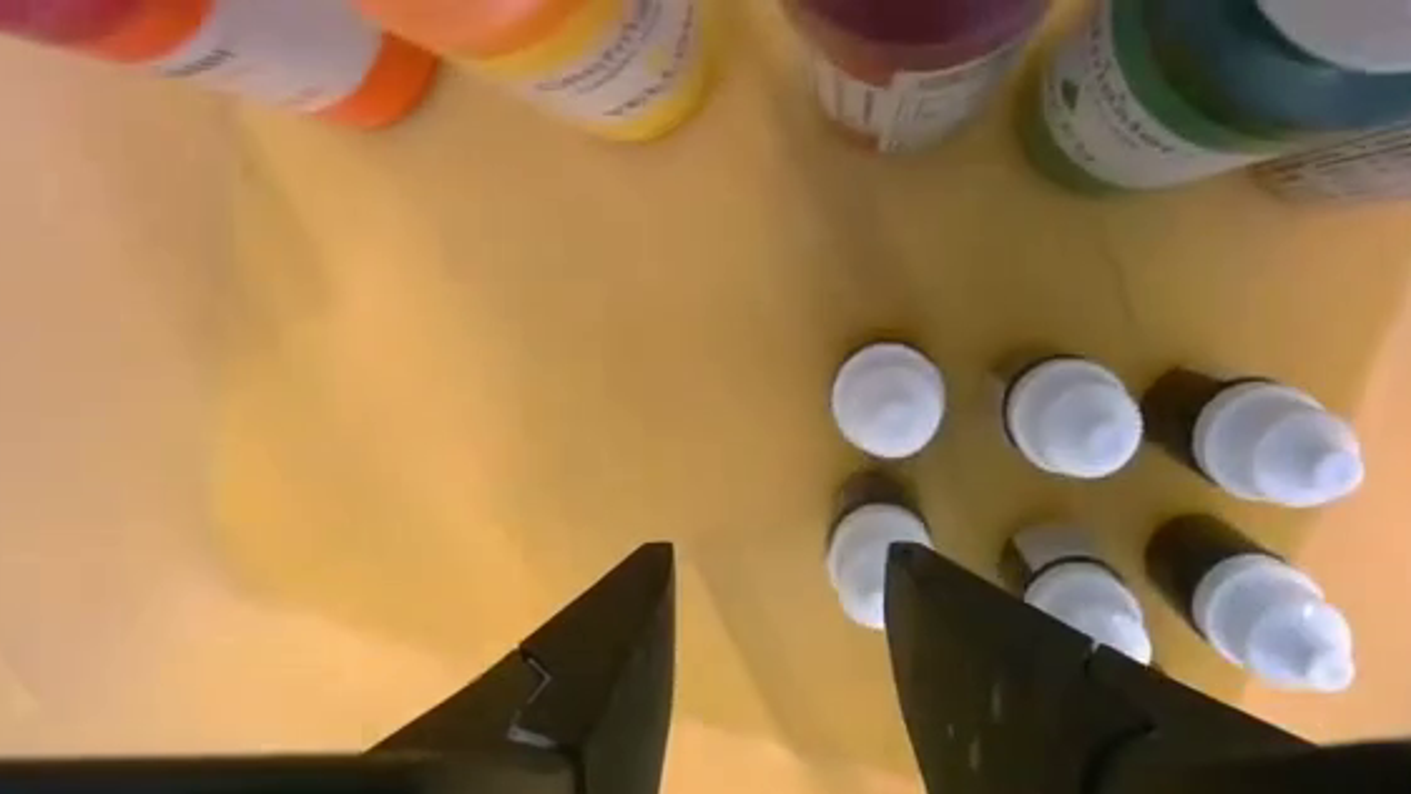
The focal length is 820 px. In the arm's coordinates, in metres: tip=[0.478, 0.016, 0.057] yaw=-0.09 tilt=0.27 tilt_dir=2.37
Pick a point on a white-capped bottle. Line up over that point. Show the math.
White-capped bottle: pixel (1256, 606)
Where the gripper would land: (829, 500)
Gap right in the picture ≈ 0.067 m
Gap up in the picture ≈ -0.007 m
Picture right, in the arm's axes = (cos(yaw), sin(yaw)) = (cos(-0.09), sin(-0.09)) = (0.996, -0.090)
Picture up, in the arm's axes = (-sin(yaw), cos(yaw)) = (0.090, 0.996)
Move = gap right * picture right + gap up * picture up = 0.067 * (0.996, -0.090) + (-0.007) * (0.090, 0.996) = (0.066, -0.013) m
New position = tip + move = (0.478, 0.016) + (0.066, -0.013) = (0.544, 0.003) m
Length of the move = sqrt(0.066^2 + (-0.013)^2) = 0.067 m
Lined up before the move (within 0.02 m)? 0.067 >= 0.02, so no
